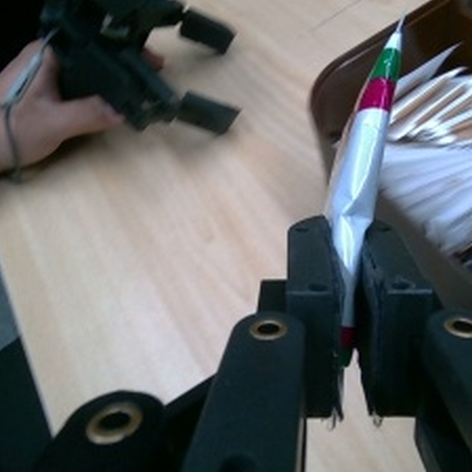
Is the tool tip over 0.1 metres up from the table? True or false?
true
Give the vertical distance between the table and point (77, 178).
0.00 metres
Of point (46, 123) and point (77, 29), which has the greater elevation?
point (77, 29)
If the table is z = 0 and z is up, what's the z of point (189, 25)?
0.03 metres
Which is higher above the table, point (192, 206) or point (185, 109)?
point (185, 109)
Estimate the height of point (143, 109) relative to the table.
0.05 metres
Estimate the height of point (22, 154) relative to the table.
0.03 metres
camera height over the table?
0.24 metres
